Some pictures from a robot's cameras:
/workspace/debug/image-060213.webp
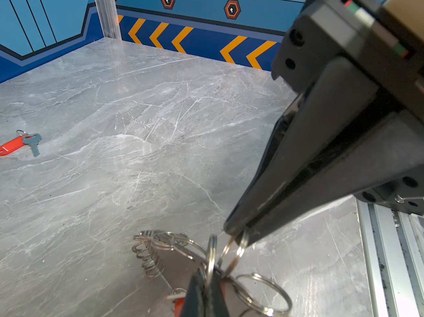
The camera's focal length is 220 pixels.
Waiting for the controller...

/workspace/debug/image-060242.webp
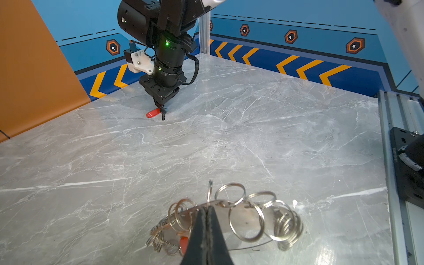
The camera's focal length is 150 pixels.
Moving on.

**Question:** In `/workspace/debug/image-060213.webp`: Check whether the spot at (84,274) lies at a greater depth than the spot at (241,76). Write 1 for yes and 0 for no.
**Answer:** 0

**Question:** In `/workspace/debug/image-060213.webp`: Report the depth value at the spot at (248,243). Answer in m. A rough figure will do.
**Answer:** 0.10

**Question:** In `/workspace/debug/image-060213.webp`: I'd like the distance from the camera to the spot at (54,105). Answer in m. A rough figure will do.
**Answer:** 0.41

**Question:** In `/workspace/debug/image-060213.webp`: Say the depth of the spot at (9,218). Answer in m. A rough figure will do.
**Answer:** 0.25

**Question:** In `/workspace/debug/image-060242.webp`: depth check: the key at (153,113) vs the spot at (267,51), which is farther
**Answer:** spot at (267,51)

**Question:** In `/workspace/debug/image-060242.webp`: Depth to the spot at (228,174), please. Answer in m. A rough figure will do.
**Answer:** 0.28

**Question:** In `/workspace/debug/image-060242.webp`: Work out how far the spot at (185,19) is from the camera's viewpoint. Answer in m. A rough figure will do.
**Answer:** 0.23

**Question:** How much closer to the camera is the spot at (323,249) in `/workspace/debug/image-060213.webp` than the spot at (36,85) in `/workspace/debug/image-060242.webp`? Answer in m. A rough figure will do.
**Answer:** 0.14

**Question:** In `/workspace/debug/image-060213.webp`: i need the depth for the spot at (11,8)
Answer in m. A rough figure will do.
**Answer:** 0.47

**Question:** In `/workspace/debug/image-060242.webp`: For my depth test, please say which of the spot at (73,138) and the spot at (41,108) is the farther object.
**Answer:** spot at (41,108)

